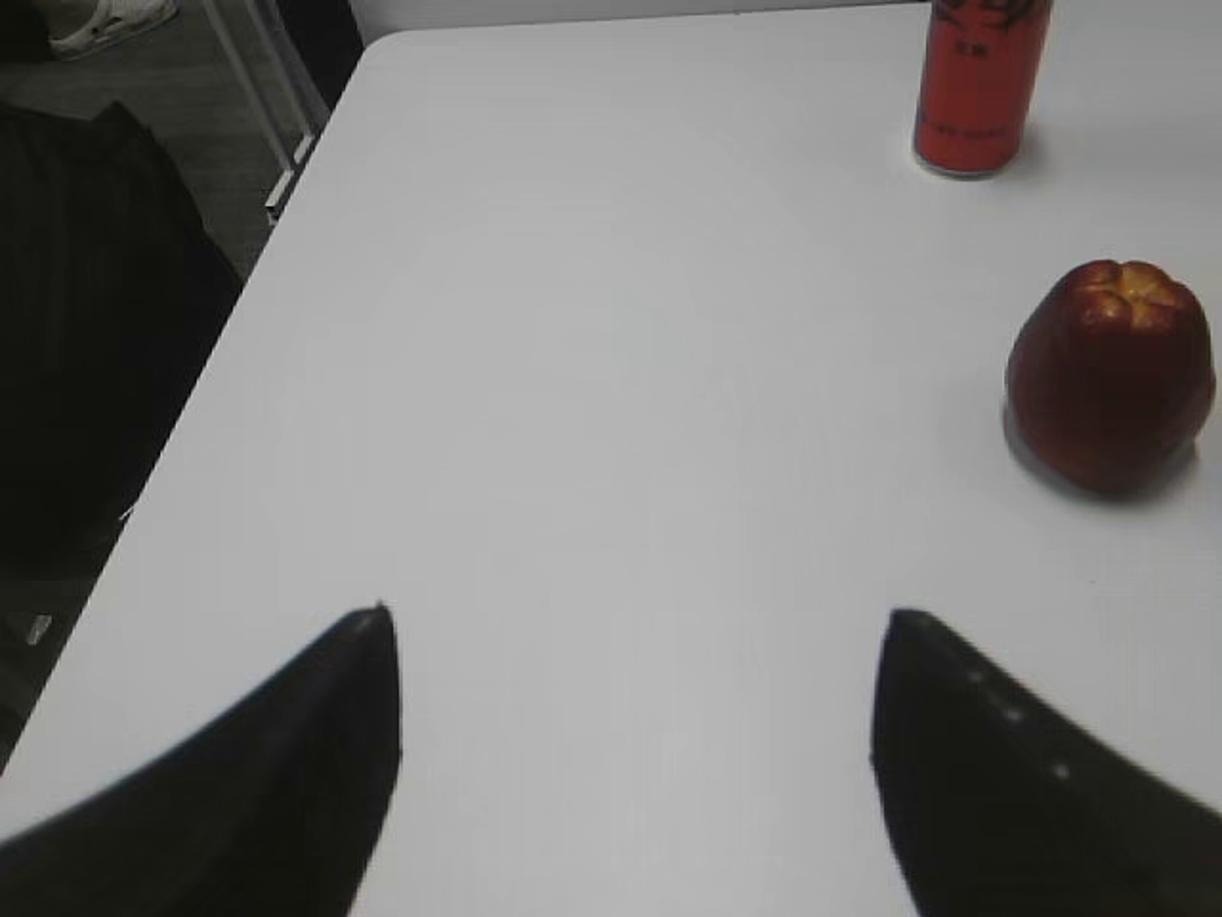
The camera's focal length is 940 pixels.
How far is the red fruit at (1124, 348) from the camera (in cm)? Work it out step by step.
True size ~ 8.8 cm
Endpoints: (1066, 487), (1158, 269)
Apparent size = sqrt((1158 - 1066)**2 + (487 - 269)**2) = 237 px
Depth = focal length * true size / apparent size = 940 * 8.8 / 237 = 34.9 cm
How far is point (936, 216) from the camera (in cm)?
47.2
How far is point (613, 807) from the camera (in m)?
0.315
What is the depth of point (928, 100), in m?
0.472
